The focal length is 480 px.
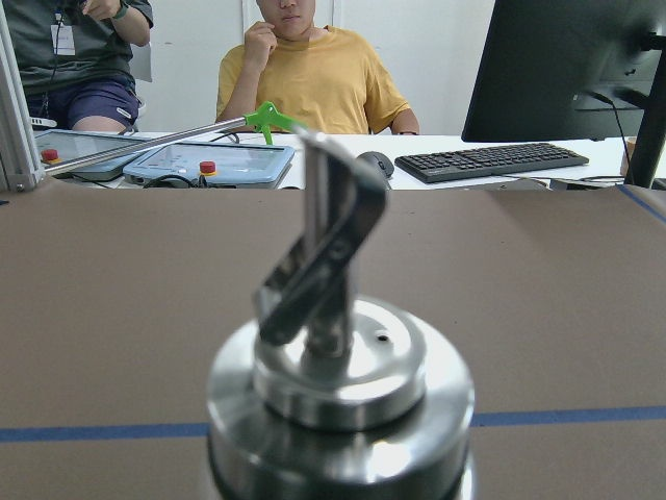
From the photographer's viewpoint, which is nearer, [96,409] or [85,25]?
[96,409]

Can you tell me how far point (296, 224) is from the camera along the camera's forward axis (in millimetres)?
545

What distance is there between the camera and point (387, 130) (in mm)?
1520

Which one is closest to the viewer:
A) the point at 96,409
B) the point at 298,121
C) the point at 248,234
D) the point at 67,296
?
the point at 96,409

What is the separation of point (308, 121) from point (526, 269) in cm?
101.1

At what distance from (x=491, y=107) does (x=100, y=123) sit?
110.0 cm

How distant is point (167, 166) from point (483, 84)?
23.21 inches

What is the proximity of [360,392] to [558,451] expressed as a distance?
0.214 meters

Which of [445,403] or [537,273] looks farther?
[537,273]

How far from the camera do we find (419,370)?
0.130 m

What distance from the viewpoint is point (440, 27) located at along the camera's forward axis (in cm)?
230.3

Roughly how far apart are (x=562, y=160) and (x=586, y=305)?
2.531 feet

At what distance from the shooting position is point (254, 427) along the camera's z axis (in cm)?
12.5

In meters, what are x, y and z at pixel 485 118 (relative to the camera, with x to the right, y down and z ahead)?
(0.229, -0.198, 0.730)

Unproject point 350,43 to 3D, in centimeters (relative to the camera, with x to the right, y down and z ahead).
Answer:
(4.8, -62.3, 146.2)

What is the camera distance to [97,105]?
1.391m

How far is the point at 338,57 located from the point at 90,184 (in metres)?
0.834

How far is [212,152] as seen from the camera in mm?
1018

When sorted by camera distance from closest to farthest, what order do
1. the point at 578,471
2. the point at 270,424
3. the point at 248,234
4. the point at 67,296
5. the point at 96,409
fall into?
1. the point at 270,424
2. the point at 578,471
3. the point at 96,409
4. the point at 67,296
5. the point at 248,234

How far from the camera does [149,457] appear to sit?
266 millimetres

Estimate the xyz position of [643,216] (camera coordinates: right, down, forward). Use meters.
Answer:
(0.387, -0.040, 0.600)

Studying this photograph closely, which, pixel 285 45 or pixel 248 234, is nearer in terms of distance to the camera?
pixel 248 234

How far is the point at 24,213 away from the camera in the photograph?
1.785ft
